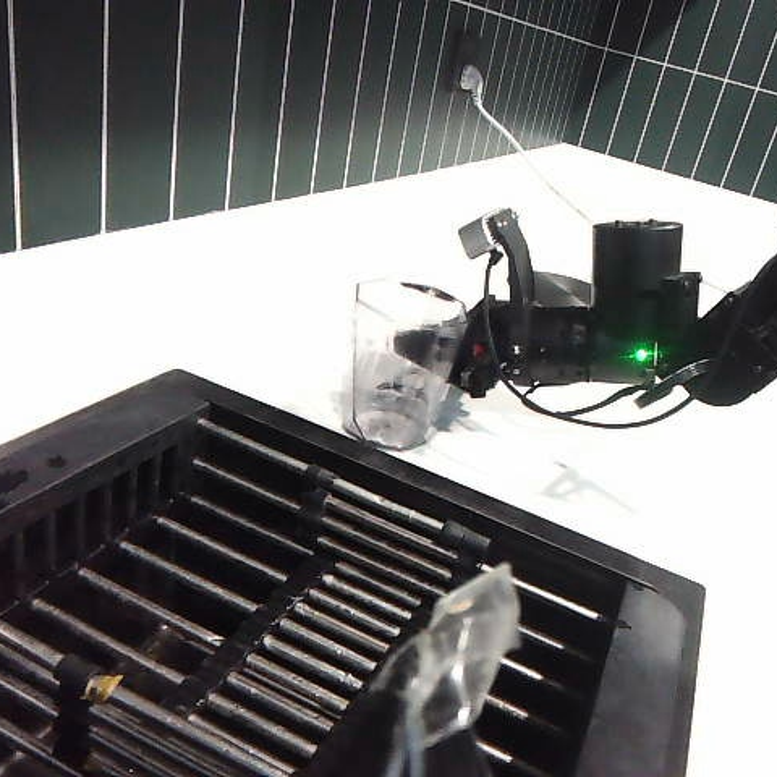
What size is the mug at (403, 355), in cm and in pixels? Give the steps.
True size ≈ 12.1 cm
Edge pixels: (391, 448), (414, 282)
Size in the image = √((414 − 391)² + (448 − 282)²) = 168 px
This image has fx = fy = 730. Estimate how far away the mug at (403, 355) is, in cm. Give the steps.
Distance = focal length × true size ÷ size in the image = 730 × 12.1 ÷ 168 = 52.6 cm
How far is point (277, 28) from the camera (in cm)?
69.9
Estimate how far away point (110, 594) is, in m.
0.429
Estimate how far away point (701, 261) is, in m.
1.273
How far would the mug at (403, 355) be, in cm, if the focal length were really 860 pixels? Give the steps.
Distance = focal length × true size ÷ size in the image = 860 × 12.1 ÷ 168 = 61.9 cm
